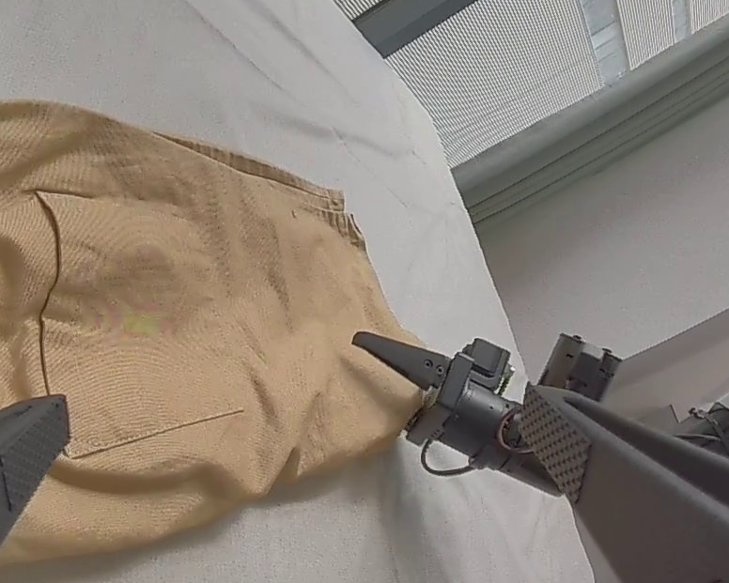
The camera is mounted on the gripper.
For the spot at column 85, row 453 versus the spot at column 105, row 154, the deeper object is the spot at column 105, row 154.
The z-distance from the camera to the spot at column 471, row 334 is 87 cm.
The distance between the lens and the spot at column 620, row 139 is 184 cm.
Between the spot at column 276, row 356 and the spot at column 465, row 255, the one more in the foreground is the spot at column 276, row 356.
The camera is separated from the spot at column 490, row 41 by 142 cm.
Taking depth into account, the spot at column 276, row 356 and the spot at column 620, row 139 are 197 cm apart.
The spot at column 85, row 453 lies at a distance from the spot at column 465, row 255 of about 99 cm.
